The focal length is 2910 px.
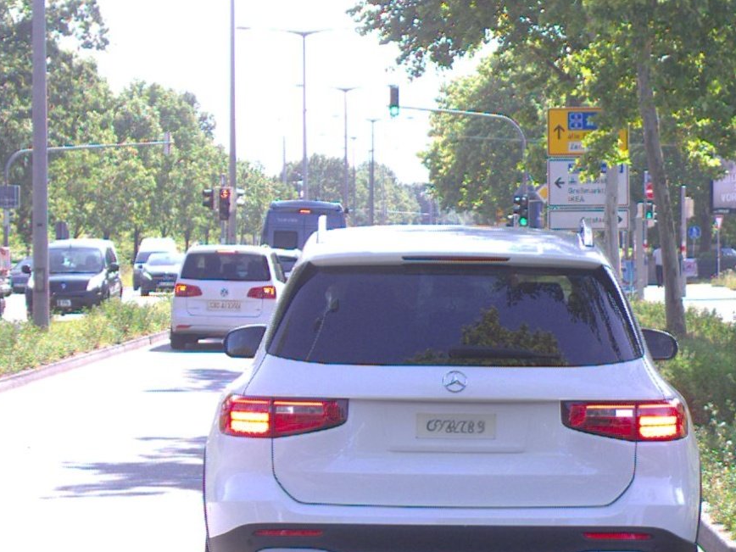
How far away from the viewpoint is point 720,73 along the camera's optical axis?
134 ft

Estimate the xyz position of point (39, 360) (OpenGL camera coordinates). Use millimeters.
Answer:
(-3646, -933, -32430)

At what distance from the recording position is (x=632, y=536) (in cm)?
995

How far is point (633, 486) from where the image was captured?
10.0 metres

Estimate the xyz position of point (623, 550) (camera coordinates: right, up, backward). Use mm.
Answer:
(873, -935, -9913)

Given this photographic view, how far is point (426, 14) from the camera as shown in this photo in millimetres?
71828

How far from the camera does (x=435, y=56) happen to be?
71.9 metres

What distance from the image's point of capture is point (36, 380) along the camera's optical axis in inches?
1235

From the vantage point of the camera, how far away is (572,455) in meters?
10.0

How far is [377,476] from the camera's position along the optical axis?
999 centimetres

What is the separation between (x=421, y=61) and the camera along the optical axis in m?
71.6

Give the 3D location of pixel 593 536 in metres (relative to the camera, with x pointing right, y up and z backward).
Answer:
(0.77, -0.89, -9.93)

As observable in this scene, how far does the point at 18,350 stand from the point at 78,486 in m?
12.9

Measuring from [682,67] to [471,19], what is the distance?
1144 inches
